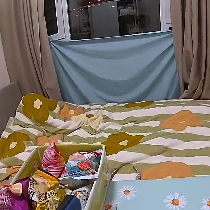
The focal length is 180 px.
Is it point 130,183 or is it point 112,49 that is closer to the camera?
point 130,183

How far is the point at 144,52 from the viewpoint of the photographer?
63.18 inches

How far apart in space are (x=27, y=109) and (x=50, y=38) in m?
0.763

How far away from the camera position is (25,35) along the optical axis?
4.930ft

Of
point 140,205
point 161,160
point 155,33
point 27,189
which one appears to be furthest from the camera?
point 155,33

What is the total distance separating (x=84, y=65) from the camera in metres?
1.766

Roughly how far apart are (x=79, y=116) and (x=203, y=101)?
973 mm

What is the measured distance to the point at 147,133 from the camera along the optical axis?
106.0 centimetres

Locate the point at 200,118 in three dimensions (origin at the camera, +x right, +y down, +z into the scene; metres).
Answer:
(0.618, 0.072, 1.067)

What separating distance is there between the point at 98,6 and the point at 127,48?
521 mm

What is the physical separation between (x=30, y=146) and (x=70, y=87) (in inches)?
34.86

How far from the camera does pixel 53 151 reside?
19.54 inches

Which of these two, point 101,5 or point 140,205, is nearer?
point 140,205

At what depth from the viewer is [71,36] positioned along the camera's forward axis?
5.646ft

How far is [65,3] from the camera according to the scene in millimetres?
1573

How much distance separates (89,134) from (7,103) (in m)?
0.931

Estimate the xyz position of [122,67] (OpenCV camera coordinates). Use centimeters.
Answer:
(14.7, -35.6, 170.5)

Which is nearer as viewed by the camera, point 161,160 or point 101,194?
point 101,194

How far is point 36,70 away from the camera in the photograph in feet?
5.362

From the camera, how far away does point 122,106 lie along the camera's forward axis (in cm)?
145.3

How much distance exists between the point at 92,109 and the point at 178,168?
0.954m

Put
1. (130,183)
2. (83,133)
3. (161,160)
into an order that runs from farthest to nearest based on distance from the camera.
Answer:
(83,133), (161,160), (130,183)

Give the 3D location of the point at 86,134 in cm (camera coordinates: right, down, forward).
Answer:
(-12.8, 19.1, 120.7)
